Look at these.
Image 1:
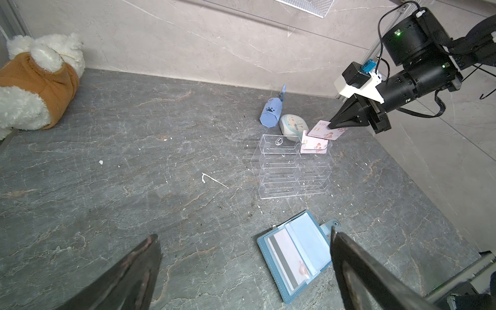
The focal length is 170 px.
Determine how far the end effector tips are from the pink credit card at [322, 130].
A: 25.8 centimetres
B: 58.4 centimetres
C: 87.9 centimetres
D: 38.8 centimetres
D

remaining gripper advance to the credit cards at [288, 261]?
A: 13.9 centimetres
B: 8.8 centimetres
A

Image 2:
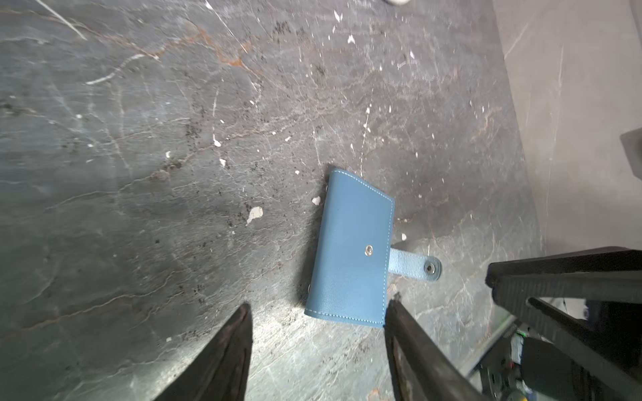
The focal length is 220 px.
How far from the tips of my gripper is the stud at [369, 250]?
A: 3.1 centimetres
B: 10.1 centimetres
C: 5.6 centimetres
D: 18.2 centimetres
B

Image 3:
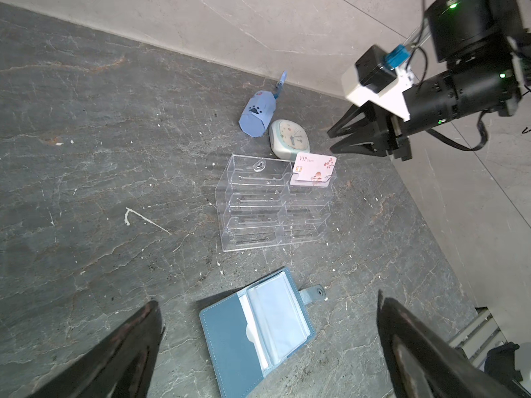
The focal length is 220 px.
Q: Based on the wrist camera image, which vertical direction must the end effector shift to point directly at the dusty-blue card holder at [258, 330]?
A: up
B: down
B

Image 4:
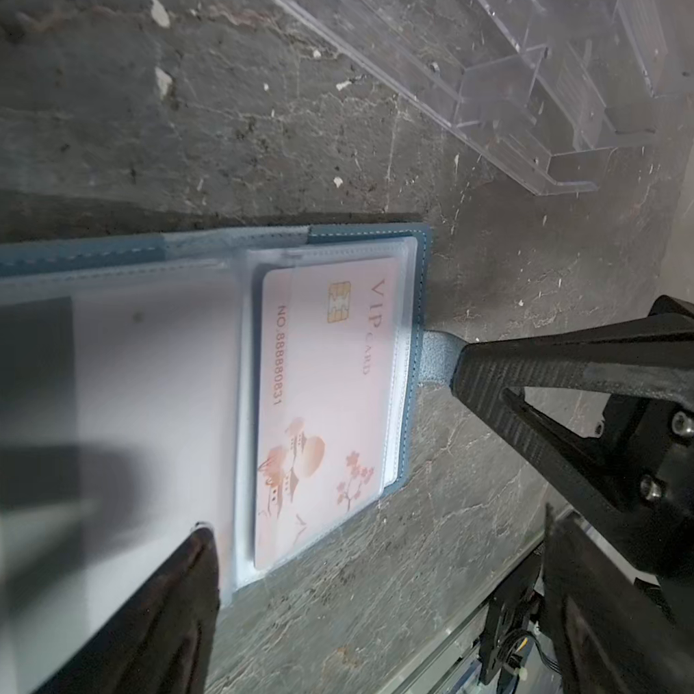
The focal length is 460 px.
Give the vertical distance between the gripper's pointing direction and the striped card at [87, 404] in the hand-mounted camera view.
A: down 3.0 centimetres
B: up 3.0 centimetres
B

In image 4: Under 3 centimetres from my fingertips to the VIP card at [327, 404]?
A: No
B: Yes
A

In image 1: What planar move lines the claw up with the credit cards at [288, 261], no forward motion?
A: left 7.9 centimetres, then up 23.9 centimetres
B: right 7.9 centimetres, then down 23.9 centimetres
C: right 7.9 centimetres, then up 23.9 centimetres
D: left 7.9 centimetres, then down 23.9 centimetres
B

